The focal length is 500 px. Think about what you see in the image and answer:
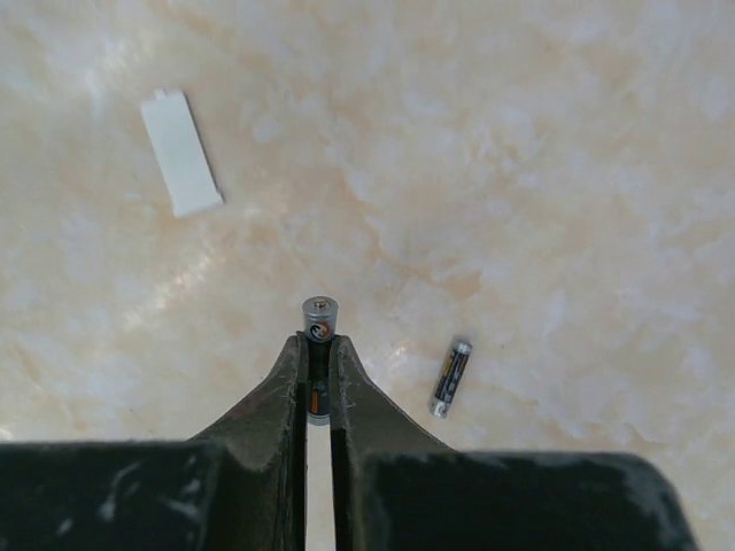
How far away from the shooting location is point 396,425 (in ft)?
0.273

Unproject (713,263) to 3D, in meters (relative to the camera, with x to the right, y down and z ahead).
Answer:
(0.193, -0.007, 0.287)

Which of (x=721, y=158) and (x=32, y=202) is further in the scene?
(x=721, y=158)

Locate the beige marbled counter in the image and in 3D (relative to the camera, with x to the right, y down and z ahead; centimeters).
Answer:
(595,172), at (12.3, -5.6, 27.6)

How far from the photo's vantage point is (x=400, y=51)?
26.1 cm

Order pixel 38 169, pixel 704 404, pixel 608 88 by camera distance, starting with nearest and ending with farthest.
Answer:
pixel 38 169 → pixel 608 88 → pixel 704 404

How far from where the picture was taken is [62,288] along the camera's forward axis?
25.4 cm

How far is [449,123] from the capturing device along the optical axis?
0.266 metres

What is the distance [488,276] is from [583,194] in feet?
0.223

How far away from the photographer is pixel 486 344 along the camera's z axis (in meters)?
0.278

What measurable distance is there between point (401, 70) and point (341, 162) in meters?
0.057

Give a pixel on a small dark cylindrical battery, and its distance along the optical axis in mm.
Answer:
(319, 317), 135 mm

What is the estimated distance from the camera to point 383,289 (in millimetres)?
270

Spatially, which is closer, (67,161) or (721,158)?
(67,161)

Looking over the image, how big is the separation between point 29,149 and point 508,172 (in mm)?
253

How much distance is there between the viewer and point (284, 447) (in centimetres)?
7.2

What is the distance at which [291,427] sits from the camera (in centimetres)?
8.3

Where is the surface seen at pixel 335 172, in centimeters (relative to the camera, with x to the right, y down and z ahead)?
(-1.7, -5.4, 26.3)

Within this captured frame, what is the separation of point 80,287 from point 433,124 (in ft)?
0.678
